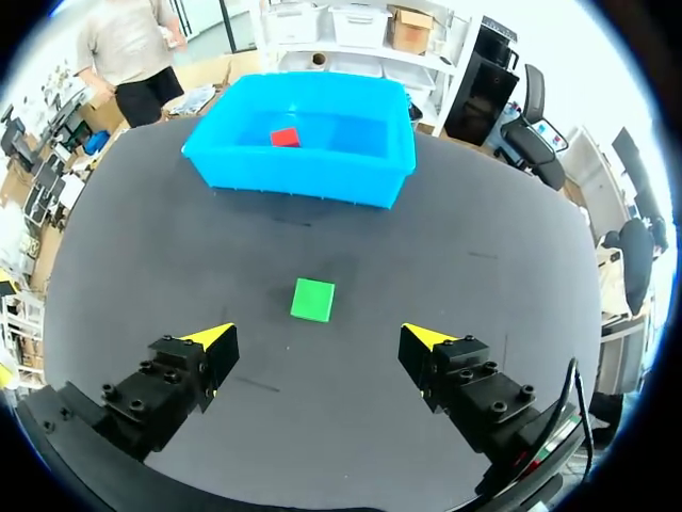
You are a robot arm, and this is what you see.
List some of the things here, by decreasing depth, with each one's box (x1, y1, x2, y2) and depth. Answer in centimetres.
1. white storage box: [278, 52, 330, 71]; 106.7 cm
2. white storage box: [329, 53, 383, 78]; 103.7 cm
3. white storage box: [383, 60, 436, 110]; 100.5 cm
4. blue plastic bin: [182, 71, 416, 208]; 26.5 cm
5. red cube: [271, 127, 301, 147]; 22.7 cm
6. green cube: [291, 278, 335, 322]; 16.6 cm

